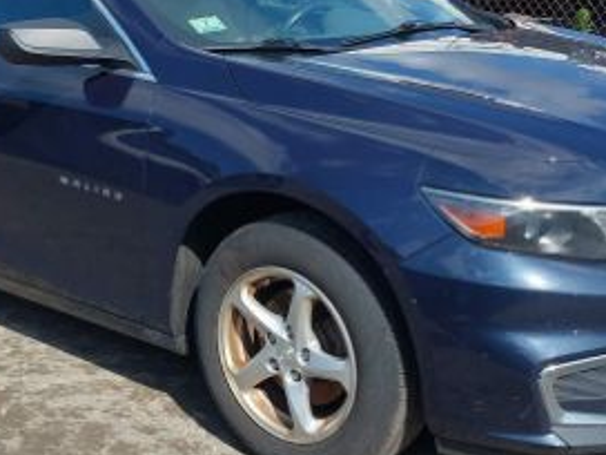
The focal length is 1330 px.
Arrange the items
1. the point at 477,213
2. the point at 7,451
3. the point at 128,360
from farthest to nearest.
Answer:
the point at 128,360 > the point at 7,451 > the point at 477,213

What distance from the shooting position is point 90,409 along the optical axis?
432cm

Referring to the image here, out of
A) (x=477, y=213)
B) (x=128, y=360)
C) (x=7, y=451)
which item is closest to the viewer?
(x=477, y=213)

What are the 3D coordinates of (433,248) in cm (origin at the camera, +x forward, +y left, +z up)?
(339, -33, -5)

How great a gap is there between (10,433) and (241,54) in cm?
138

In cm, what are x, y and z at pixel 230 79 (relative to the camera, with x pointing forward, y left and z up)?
(393, 21, 44)

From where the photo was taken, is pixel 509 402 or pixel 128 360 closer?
pixel 509 402

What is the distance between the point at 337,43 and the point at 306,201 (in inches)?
33.7

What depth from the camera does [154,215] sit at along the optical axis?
4.02m

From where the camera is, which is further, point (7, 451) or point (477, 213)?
point (7, 451)

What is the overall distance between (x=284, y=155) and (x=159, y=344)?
2.84 feet

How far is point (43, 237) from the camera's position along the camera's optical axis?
4399 mm

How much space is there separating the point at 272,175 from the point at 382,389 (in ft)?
2.14

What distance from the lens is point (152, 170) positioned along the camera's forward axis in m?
4.00

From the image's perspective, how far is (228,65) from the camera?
13.0 feet

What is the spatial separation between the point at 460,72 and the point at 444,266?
0.89 meters

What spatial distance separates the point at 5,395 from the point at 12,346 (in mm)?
458

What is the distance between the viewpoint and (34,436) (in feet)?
13.5

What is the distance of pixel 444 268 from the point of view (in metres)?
3.37

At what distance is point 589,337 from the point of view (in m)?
3.35

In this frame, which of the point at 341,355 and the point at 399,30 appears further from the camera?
the point at 399,30

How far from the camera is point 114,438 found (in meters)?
4.11

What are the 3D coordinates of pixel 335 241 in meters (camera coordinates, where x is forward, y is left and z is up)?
(3.62, -0.09, -0.04)
